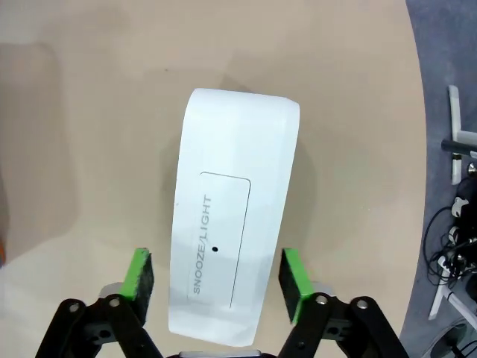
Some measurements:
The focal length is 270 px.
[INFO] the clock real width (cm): 4.6
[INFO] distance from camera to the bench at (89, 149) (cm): 17.7
